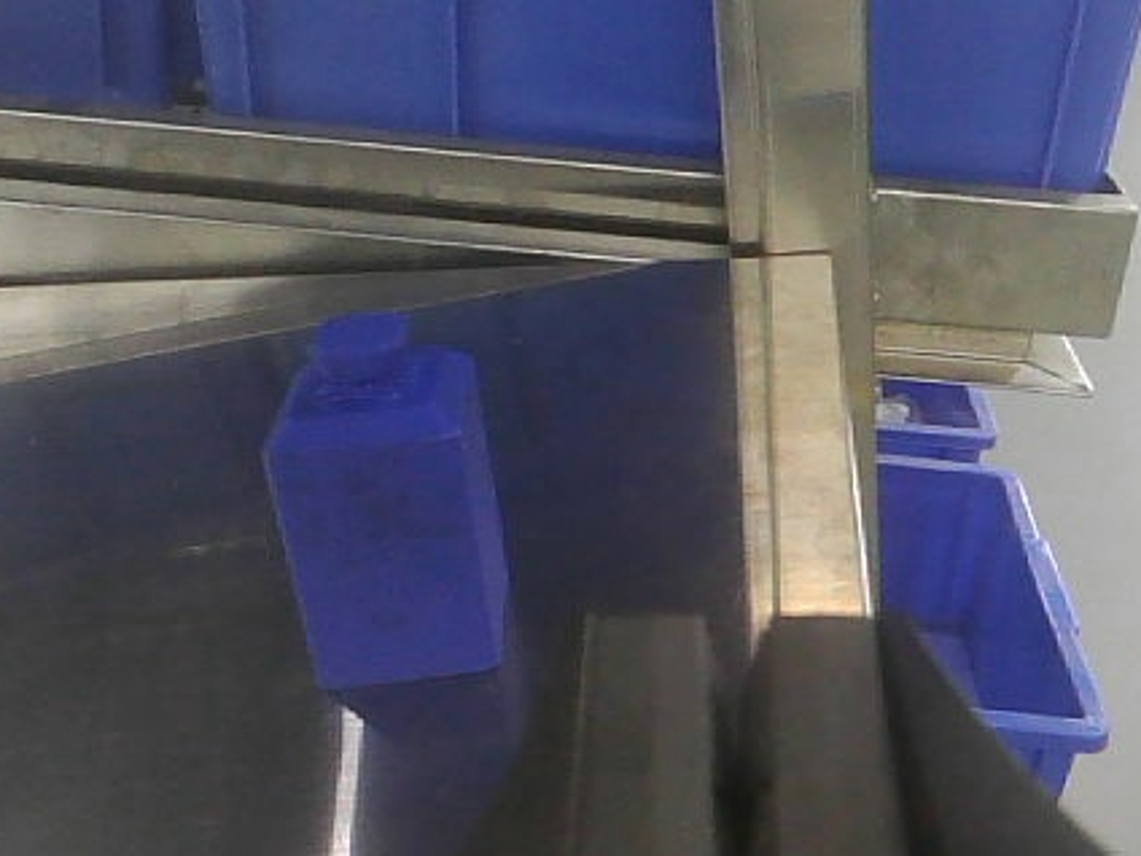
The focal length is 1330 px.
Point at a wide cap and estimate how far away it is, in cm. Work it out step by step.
Position in the image: (364, 343)
Endpoints: (316, 348), (405, 348)
Size in pixels = 405 − 316 = 89 px
Real size ≈ 2.1 cm
Depth = focal length × real size ÷ size in pixels = 1330 × 2.1 ÷ 89 = 31.4 cm
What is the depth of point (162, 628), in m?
0.360
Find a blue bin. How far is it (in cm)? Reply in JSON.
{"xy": [986, 620], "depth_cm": 123.2}
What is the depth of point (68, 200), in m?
0.600
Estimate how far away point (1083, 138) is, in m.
0.670
